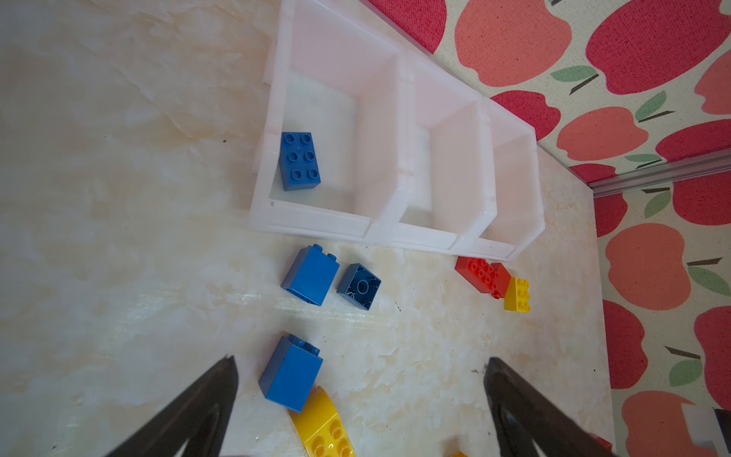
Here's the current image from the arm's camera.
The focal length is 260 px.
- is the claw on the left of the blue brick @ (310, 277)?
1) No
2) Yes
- 1
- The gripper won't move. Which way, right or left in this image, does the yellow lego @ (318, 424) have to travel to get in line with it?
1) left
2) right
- 2
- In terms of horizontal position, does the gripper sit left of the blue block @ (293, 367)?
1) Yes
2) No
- 2
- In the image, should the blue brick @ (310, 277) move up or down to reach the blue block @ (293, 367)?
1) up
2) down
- 2
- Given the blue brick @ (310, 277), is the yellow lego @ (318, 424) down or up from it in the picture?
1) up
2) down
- 2
